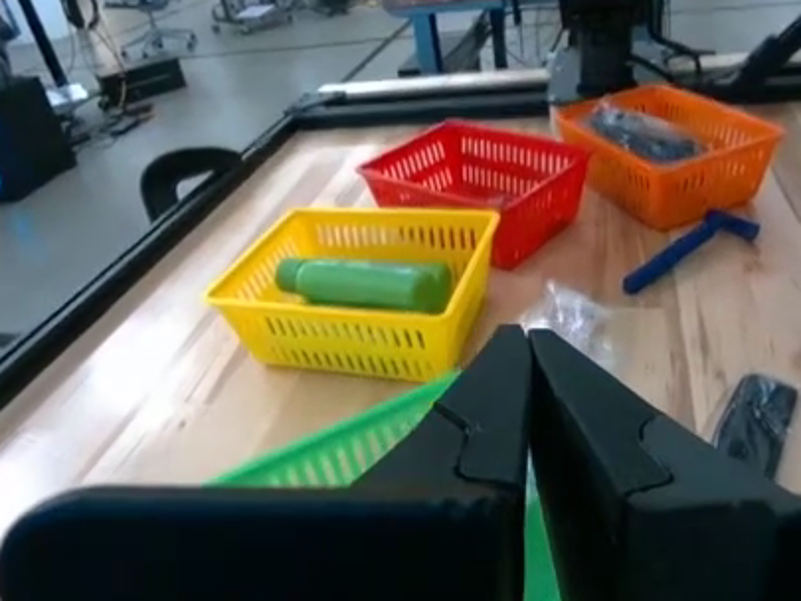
Q1. If the camera swivels sideways, in which direction, right or left, does the orange basket seen at (665,192) get centred before it is lost?
[a] left
[b] right
A1. b

Q2. Where should a robot be, right or left of the orange basket seen at (665,192), to push it away from the side edge of the picture it's nearest?
[a] right
[b] left
A2. a

